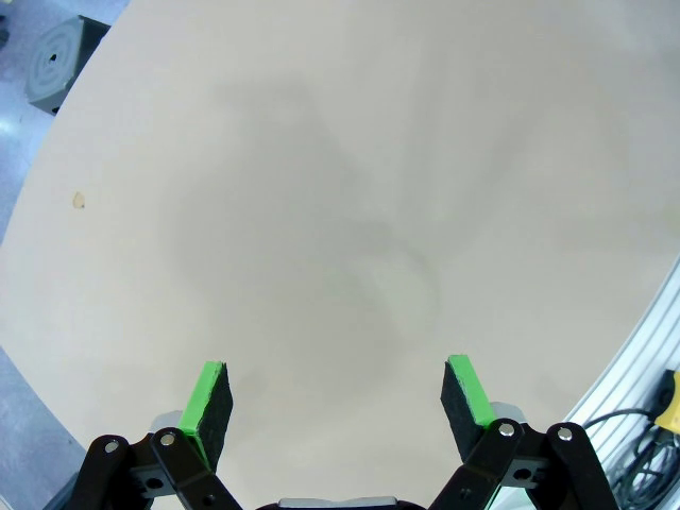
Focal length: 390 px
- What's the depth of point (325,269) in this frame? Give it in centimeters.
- around 30.2 centimeters
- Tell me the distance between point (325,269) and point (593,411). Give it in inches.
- around 16.4 inches
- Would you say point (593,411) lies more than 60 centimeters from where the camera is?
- no
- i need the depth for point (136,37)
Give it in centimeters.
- around 30.5 centimeters
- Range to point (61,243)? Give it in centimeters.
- around 33.3 centimeters
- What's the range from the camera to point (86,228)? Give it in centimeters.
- around 32.7 centimeters
